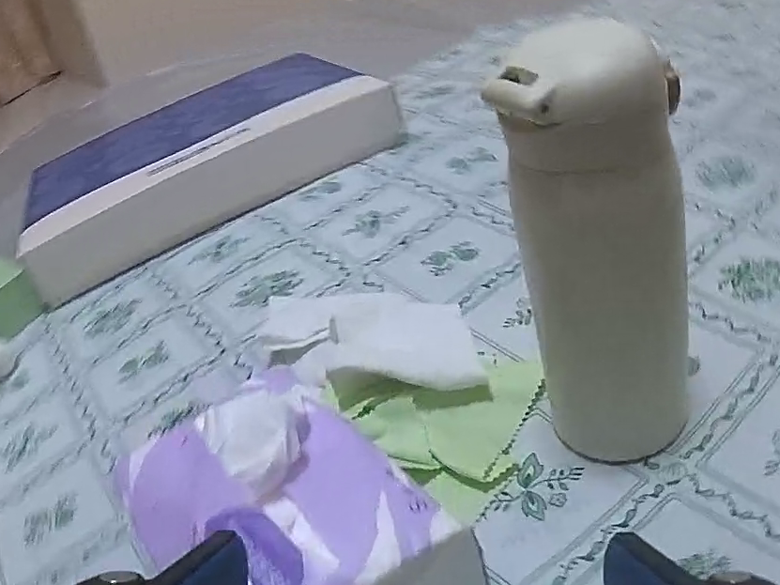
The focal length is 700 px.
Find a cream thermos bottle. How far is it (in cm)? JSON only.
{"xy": [597, 238], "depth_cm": 23.7}
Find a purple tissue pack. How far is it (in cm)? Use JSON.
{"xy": [306, 520], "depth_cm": 22.7}
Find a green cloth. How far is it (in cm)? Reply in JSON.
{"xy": [447, 417], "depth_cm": 34.0}
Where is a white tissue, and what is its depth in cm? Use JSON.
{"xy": [390, 342], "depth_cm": 35.2}
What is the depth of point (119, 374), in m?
0.439
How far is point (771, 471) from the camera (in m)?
0.278
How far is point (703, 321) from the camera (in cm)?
36.1
